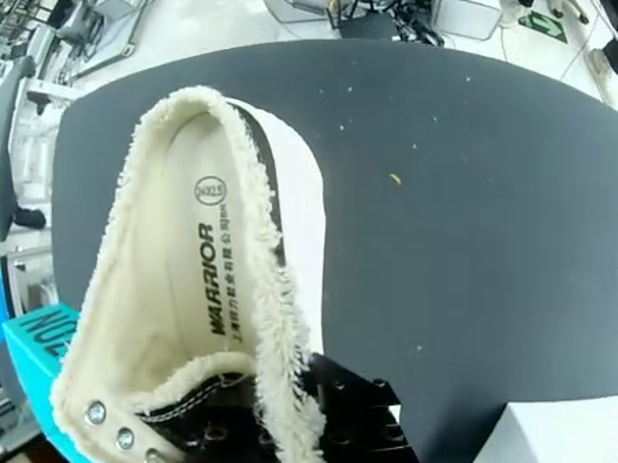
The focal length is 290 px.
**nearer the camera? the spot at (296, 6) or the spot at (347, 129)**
the spot at (347, 129)

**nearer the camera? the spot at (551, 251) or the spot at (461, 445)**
the spot at (551, 251)

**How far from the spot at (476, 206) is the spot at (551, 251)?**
4.2 inches

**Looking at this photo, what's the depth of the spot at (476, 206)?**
9.6 inches

